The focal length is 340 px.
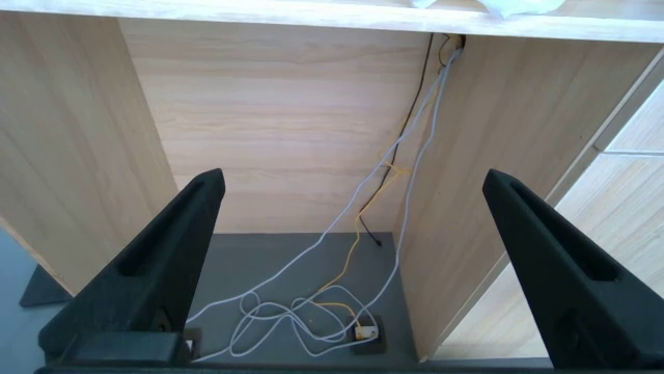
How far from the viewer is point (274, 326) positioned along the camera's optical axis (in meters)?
1.08

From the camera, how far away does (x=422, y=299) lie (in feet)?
3.34

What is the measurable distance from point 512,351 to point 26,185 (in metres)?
1.11

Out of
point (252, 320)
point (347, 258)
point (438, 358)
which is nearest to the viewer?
point (438, 358)

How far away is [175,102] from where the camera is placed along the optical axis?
883 millimetres

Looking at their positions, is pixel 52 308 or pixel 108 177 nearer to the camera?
pixel 108 177

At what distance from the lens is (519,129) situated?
58.4 centimetres

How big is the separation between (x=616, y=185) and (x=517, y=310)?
38.5 cm

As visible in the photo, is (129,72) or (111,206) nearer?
(111,206)

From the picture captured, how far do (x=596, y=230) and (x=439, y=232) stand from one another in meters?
0.37

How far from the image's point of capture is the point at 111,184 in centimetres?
72.0

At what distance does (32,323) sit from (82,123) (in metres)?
0.76

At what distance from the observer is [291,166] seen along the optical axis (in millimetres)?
1062

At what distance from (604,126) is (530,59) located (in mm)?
183

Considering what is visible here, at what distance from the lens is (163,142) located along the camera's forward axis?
38.21 inches

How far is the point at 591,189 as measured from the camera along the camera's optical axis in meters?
0.48

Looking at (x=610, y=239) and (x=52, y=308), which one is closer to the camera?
(x=610, y=239)

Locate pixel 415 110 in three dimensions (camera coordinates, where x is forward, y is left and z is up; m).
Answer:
(0.931, -0.218, 0.240)

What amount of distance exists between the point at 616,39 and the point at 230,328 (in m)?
1.07

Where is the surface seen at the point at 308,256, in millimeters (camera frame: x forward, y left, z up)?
(1233, 85, -191)

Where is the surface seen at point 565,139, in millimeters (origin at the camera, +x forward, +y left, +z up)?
(488, -321, 86)

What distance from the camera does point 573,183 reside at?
18.78 inches

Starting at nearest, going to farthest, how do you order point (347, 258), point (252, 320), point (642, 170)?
point (642, 170) → point (252, 320) → point (347, 258)
